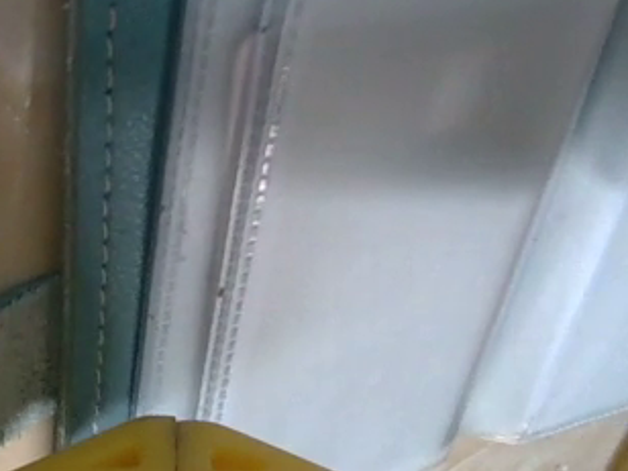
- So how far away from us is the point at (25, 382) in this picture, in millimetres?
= 91
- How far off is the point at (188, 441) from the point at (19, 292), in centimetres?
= 2.4
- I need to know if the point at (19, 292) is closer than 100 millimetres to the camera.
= yes
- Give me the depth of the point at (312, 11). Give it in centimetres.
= 7.8
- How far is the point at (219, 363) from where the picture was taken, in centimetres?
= 9.9
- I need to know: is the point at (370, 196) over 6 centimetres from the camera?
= yes
